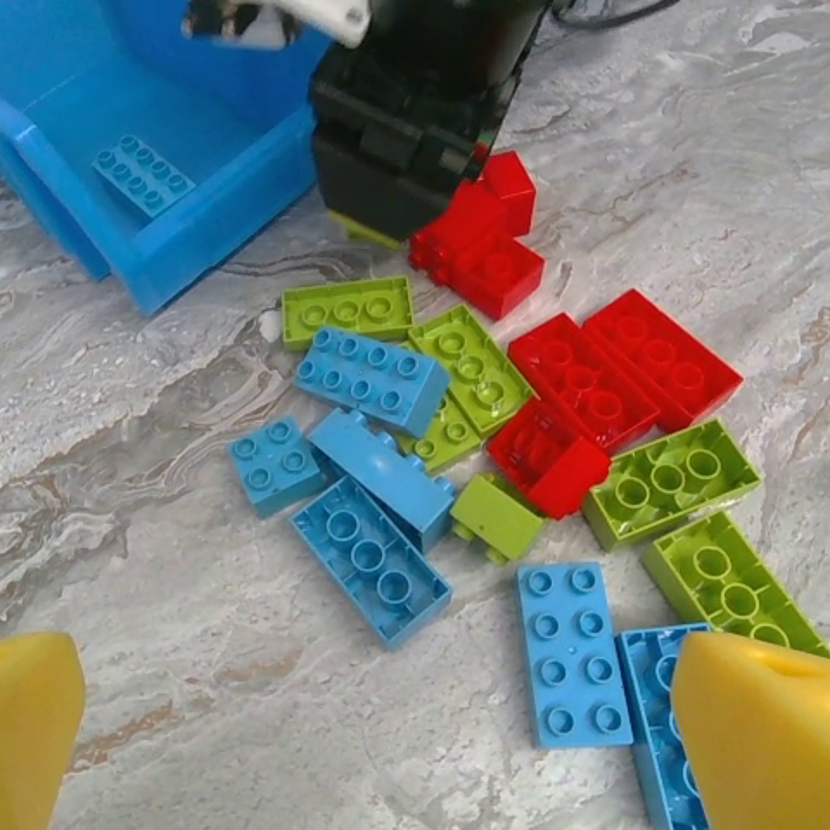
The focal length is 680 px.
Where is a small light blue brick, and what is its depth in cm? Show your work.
Pixel: (395, 384)
Endpoints: (359, 410), (387, 342)
Size in pixels = √((387 - 359)² + (410 - 342)²) = 74 px
Real size ≈ 3.1 cm
Distance from the camera = focal length × real size / size in pixels = 680 × 3.1 / 74 = 28.5 cm
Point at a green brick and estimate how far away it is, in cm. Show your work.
Pixel: (694, 467)
Endpoints: (587, 520), (737, 446)
Size in pixels = √((737 - 587)² + (520 - 446)²) = 167 px
Real size ≈ 6.8 cm
Distance from the camera = focal length × real size / size in pixels = 680 × 6.8 / 167 = 27.7 cm
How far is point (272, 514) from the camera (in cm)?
29.9
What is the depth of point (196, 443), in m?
0.320
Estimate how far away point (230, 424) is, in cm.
32.3
